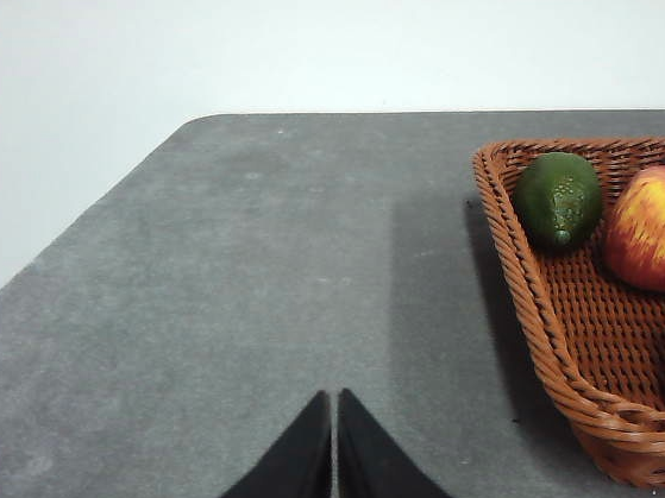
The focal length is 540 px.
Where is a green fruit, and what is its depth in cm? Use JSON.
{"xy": [558, 200], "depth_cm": 34.8}
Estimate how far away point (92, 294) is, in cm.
37.2
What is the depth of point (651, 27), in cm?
63.3
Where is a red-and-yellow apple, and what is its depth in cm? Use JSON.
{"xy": [659, 226], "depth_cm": 29.7}
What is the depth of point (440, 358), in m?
0.304
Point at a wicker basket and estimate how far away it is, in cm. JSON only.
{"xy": [539, 313], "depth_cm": 24.3}
